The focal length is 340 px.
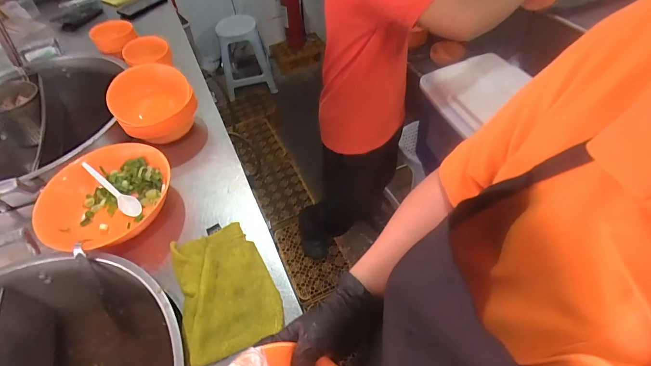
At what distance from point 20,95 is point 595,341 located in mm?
1218

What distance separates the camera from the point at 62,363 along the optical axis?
606mm

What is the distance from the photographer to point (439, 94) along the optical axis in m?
1.122

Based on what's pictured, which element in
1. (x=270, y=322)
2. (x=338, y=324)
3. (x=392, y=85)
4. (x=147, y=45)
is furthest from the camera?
(x=392, y=85)

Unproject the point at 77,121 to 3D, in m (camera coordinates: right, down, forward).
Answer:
(-0.790, -0.196, 1.078)

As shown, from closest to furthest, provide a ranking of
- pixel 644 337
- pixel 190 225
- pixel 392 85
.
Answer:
pixel 644 337
pixel 190 225
pixel 392 85

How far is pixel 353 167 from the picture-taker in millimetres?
1196

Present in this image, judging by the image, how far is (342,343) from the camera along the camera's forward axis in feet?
1.180

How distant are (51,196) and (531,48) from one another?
1530 millimetres

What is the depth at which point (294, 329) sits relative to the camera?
36.2 cm

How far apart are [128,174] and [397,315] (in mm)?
599

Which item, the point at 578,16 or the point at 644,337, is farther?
the point at 578,16

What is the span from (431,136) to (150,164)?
3.185ft

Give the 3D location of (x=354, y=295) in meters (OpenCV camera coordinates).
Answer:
(0.032, 0.125, 0.373)

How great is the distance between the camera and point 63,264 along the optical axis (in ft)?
1.738

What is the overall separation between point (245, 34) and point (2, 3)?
1.321 m

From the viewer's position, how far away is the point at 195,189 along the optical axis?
0.661m

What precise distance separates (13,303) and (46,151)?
0.707 m

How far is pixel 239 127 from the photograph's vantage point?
2.296m

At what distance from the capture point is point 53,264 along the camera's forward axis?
0.528 m

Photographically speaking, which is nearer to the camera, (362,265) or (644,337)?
(644,337)

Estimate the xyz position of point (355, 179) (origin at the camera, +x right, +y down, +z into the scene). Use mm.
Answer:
(110, -13, 1258)

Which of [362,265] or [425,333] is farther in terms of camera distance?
[362,265]
